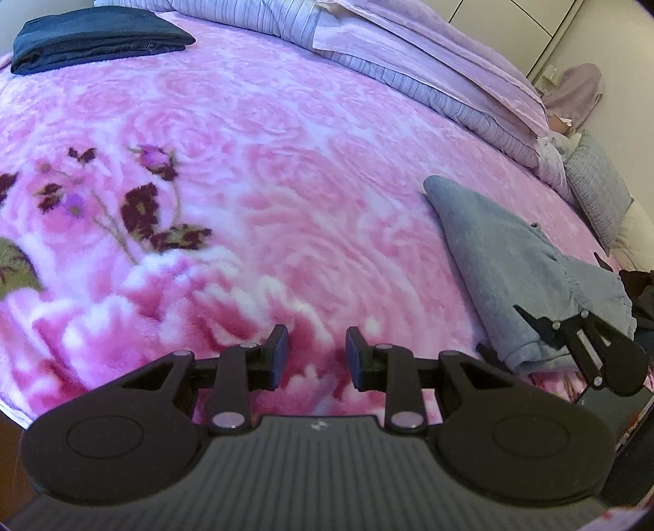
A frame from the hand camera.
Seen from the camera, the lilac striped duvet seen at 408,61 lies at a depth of 25 in.
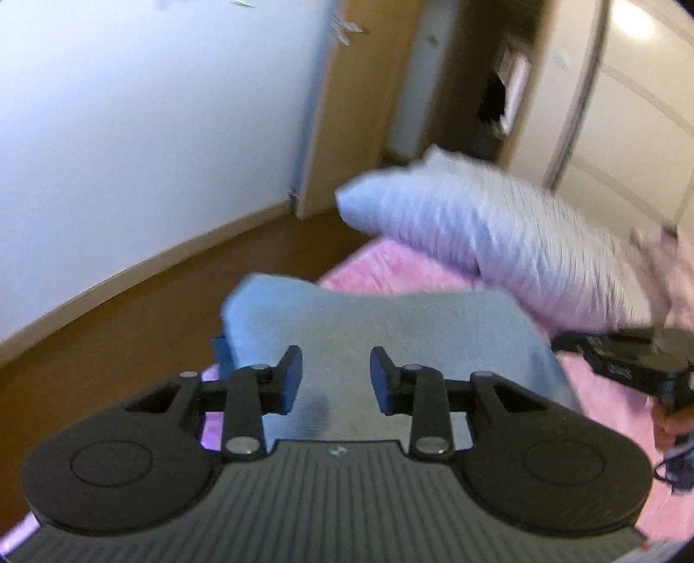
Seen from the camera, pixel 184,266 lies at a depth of 48 in.
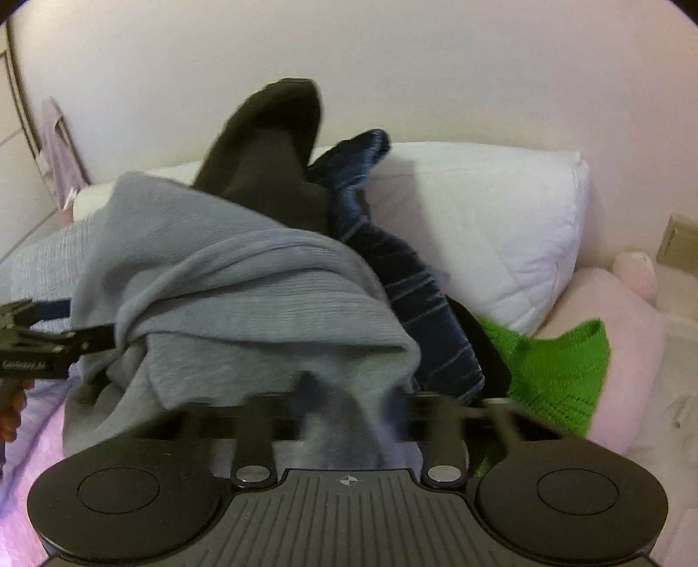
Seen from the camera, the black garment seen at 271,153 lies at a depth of 9 in.
